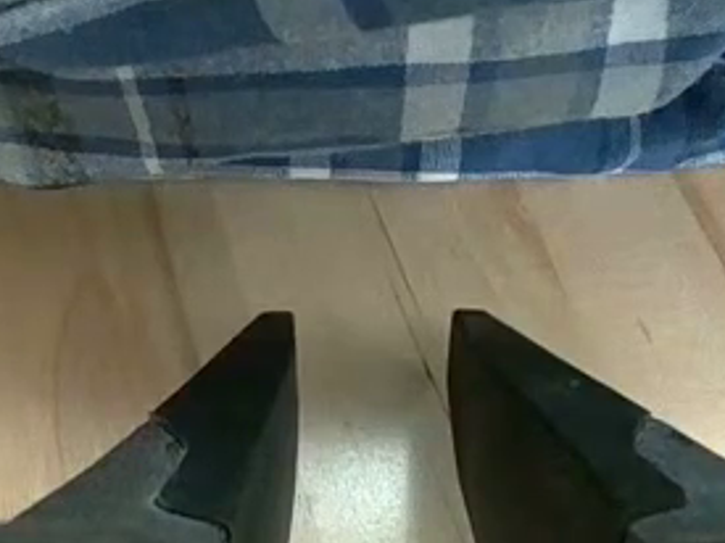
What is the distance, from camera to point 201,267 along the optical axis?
137 millimetres

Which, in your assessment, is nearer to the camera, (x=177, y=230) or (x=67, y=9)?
(x=67, y=9)

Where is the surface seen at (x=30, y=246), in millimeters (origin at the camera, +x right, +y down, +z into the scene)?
(-55, -4, 135)

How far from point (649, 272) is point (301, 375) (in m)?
0.059

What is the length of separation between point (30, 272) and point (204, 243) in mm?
28

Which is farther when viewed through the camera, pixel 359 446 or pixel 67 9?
pixel 359 446

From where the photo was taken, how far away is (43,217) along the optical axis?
0.137m

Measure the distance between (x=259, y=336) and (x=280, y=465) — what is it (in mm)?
15

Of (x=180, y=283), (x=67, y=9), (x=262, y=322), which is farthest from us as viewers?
(x=180, y=283)

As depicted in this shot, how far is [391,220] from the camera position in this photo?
0.137m

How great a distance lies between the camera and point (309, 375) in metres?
0.131

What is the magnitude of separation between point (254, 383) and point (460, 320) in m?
0.029

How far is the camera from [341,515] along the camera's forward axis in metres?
0.124

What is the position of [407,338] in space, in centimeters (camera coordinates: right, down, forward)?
(0.7, 1.0, 13.5)

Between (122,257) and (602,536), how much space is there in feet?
0.305

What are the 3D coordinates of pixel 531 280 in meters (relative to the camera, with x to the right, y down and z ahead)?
(0.026, 0.001, 0.140)

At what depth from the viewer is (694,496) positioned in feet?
0.212

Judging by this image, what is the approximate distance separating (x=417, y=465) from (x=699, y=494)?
0.217ft

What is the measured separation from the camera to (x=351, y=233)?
5.44 inches

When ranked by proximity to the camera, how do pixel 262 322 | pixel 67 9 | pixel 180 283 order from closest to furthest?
pixel 67 9 → pixel 262 322 → pixel 180 283

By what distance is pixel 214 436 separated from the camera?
0.072m

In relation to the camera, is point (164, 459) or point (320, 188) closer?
point (164, 459)

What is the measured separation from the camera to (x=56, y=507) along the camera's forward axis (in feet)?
0.198
